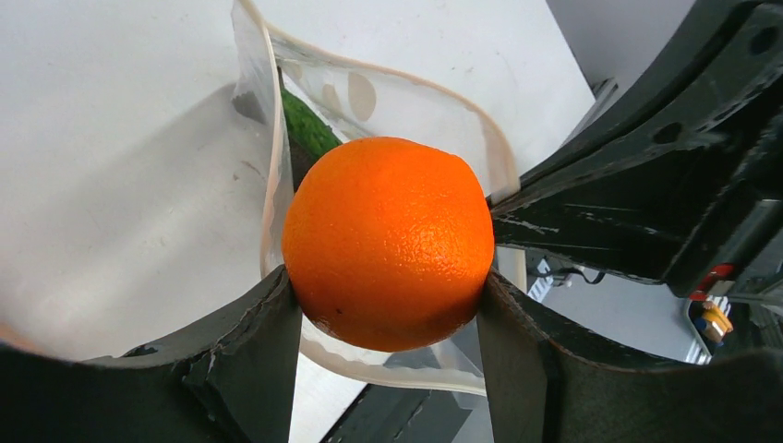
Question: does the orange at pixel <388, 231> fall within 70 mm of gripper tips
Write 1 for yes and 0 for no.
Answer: 1

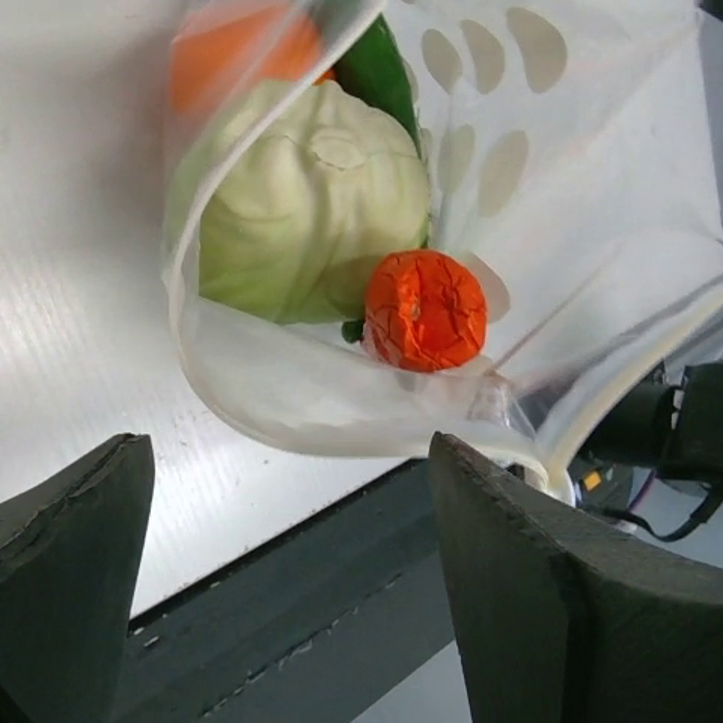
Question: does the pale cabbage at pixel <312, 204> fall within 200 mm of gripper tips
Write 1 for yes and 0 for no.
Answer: 1

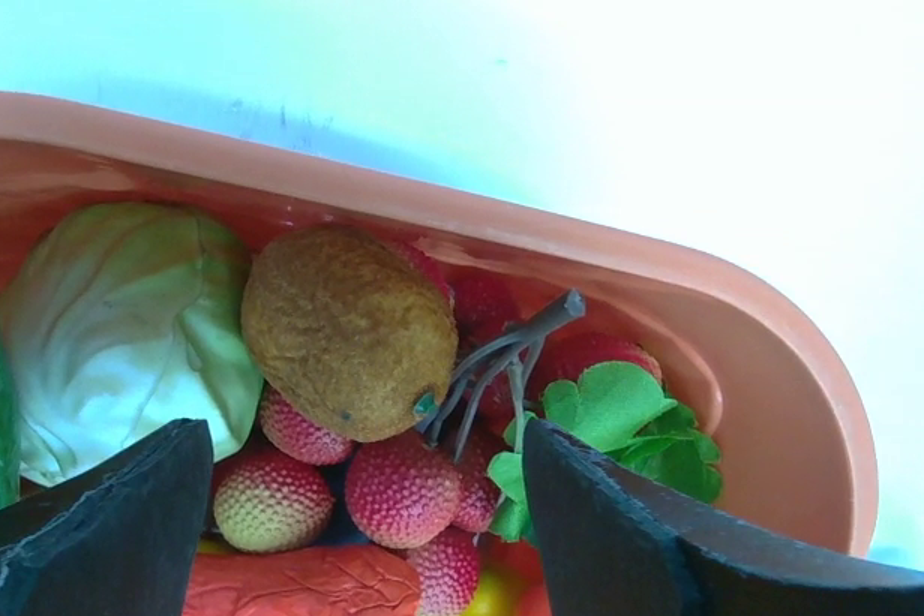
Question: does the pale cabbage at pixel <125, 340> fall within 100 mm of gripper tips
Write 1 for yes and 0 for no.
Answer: 1

